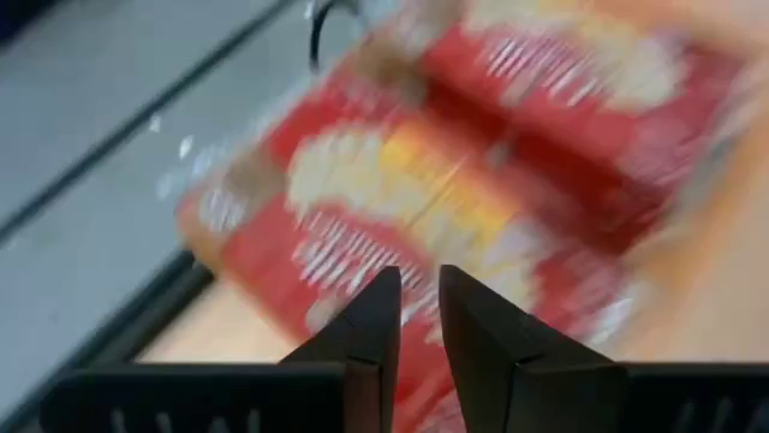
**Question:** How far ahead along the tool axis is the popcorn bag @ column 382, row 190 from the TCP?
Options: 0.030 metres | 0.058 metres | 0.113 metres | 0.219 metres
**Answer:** 0.058 metres

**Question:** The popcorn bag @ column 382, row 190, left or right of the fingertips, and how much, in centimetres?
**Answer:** Left: 1.2 centimetres

